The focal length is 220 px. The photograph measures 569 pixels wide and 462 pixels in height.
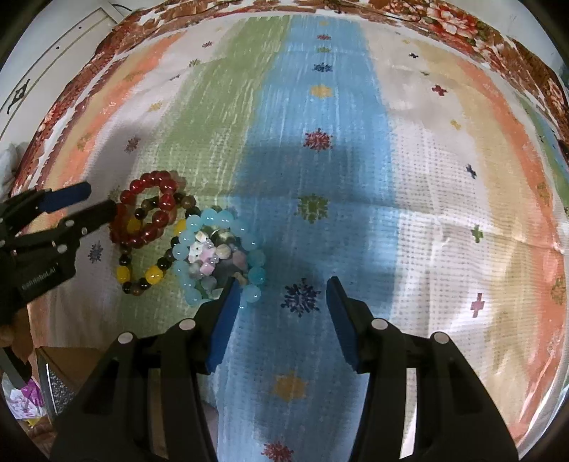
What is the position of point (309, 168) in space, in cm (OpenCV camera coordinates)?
(1.8, -4.4, 15.2)

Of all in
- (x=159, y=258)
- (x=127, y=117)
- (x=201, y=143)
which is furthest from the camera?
(x=127, y=117)

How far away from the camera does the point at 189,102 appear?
191 millimetres

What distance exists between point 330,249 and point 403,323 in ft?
0.230

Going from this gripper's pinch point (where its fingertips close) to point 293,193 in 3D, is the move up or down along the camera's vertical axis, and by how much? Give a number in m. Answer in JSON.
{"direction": "up", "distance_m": 0.061}

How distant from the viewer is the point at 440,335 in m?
0.063

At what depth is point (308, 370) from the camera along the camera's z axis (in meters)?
0.113

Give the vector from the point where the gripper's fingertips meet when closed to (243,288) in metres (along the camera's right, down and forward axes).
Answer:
(-0.027, 0.000, 0.003)

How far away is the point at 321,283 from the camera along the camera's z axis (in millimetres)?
130

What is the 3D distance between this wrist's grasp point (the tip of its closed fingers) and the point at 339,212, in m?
0.060

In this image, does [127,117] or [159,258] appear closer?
[159,258]

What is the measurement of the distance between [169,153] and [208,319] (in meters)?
0.158

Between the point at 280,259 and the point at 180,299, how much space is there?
7.5 centimetres

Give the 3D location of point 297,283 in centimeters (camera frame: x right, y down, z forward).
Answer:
(0.8, 3.3, 13.1)

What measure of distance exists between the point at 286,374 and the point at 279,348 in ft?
0.059

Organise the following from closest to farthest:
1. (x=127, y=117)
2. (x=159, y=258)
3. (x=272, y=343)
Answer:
1. (x=272, y=343)
2. (x=159, y=258)
3. (x=127, y=117)

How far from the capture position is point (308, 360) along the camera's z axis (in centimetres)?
11.5

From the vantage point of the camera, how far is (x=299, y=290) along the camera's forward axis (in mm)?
129

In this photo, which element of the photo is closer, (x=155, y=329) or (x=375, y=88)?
(x=155, y=329)

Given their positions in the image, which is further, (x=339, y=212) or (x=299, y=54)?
(x=299, y=54)

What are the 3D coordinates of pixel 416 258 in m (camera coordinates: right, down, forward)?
(0.089, 0.019, 0.127)

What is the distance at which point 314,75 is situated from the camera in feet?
0.617

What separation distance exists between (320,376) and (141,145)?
0.838 ft

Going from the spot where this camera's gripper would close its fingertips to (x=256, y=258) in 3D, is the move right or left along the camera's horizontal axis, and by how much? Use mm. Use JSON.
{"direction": "left", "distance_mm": 19}

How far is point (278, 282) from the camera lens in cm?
13.2

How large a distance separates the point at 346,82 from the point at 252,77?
10.1cm

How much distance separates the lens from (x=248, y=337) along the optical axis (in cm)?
12.3
